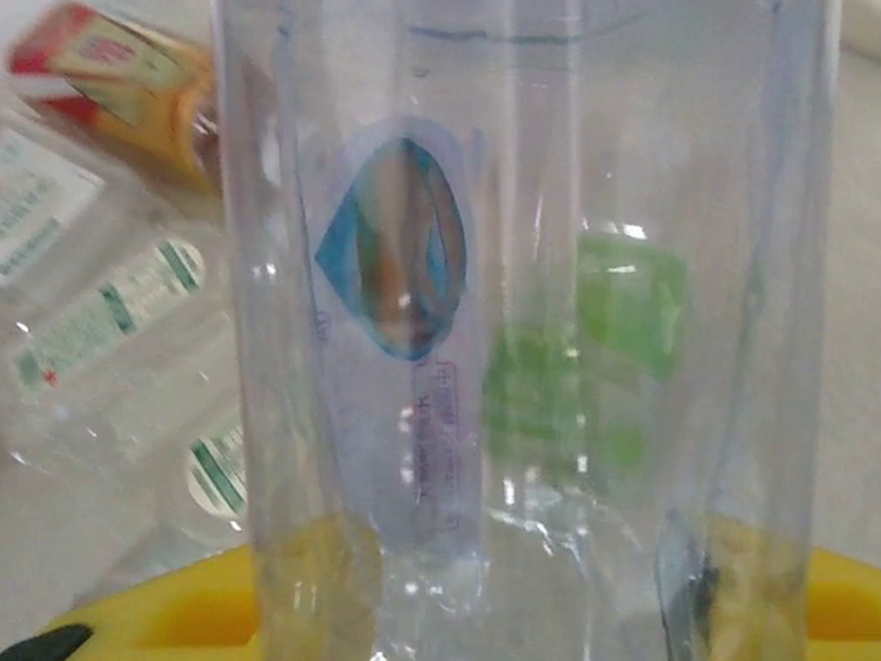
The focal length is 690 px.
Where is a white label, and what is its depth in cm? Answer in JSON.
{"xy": [150, 285], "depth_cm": 25.3}
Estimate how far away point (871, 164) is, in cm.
28.0
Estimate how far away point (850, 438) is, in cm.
23.1
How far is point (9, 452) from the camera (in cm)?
30.3
